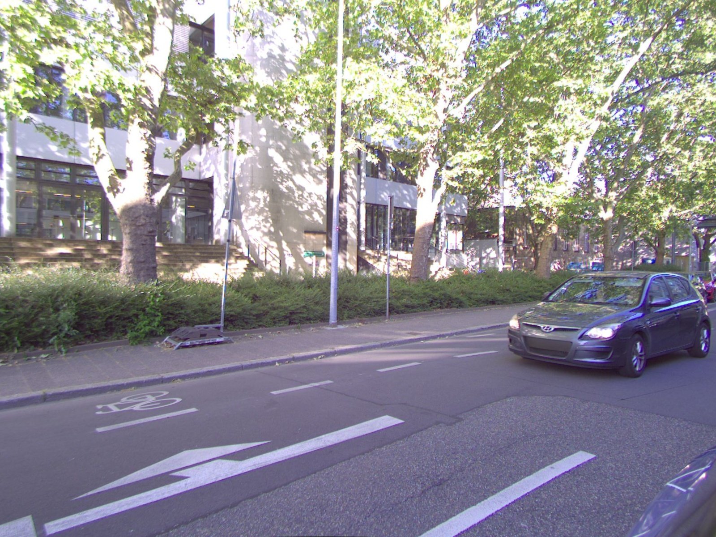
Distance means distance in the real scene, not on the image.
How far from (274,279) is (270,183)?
8.45 meters

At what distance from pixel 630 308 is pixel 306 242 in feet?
49.4

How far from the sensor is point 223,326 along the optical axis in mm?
8981

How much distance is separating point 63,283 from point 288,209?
42.3 feet

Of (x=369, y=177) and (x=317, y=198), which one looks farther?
(x=369, y=177)

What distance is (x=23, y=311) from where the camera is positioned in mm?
6465

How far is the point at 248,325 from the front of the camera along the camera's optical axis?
30.3 feet

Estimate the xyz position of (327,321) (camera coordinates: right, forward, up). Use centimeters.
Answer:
(-75, 1063, -123)

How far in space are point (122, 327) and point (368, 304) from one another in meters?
6.14

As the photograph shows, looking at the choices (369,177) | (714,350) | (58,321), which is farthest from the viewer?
(369,177)

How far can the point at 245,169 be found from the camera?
18.8 m

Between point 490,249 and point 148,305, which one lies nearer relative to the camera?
point 148,305

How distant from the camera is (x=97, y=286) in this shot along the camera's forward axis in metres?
7.49

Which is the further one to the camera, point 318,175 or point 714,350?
point 318,175

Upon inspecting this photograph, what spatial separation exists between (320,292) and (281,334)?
2309 mm

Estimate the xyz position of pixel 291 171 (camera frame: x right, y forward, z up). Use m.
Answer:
(-2.96, 19.58, 4.15)

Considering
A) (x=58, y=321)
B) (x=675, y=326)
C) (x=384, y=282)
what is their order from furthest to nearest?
1. (x=384, y=282)
2. (x=675, y=326)
3. (x=58, y=321)

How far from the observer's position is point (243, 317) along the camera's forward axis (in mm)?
9183

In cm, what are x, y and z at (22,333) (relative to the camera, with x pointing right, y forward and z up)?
(-515, 646, -97)

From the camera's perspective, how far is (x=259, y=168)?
1876 cm

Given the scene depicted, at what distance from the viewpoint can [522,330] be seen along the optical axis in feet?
23.5

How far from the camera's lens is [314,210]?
2053 centimetres

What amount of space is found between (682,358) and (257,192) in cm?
1532
